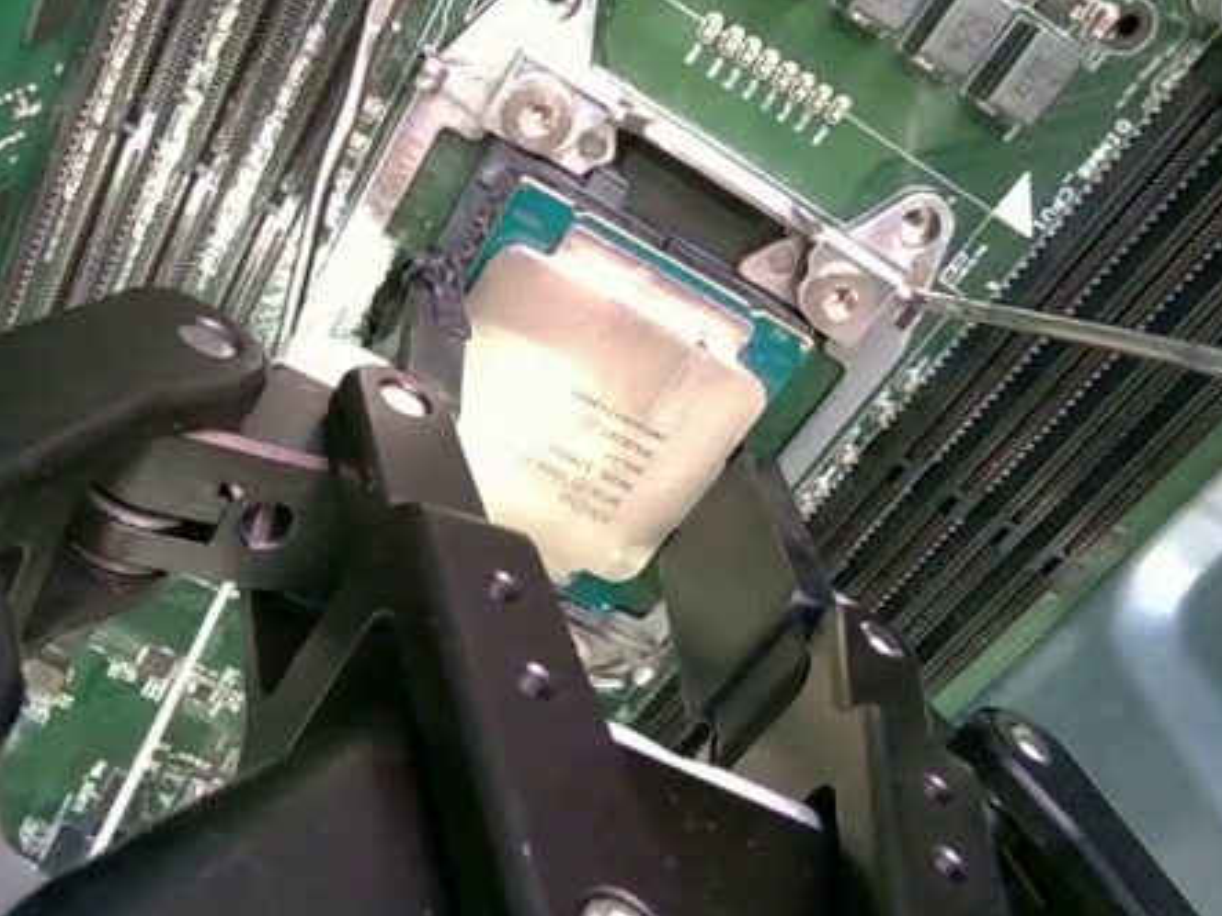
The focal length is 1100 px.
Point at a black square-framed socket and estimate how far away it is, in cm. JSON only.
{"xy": [451, 282], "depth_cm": 14.5}
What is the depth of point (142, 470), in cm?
10.3
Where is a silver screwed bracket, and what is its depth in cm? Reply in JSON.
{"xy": [550, 114], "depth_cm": 13.6}
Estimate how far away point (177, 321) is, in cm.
10.9
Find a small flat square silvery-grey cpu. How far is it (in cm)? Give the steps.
Position in the image: (602, 434)
Edges: (454, 298), (714, 480)
Size in pixels = sqrt((714 - 454)^2 + (480 - 298)^2) = 317 px
Real size ≈ 4.5 cm
Depth = focal length * real size / size in pixels = 1100 * 4.5 / 317 = 15.6 cm
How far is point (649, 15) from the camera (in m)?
0.13
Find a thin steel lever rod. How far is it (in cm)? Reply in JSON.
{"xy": [1168, 351], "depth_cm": 10.4}
